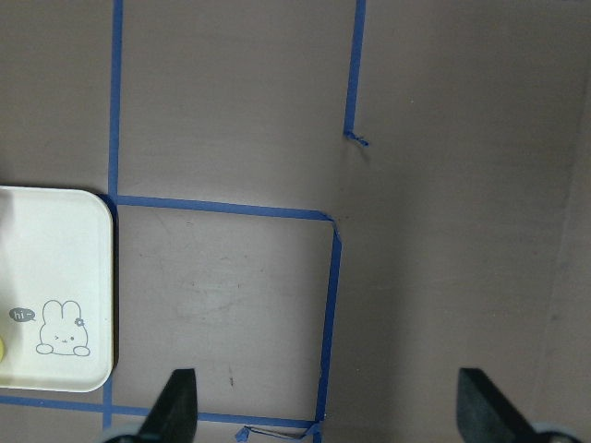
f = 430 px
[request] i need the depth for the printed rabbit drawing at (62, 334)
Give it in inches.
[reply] 18.6in
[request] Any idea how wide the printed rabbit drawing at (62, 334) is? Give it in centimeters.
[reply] 4.8cm
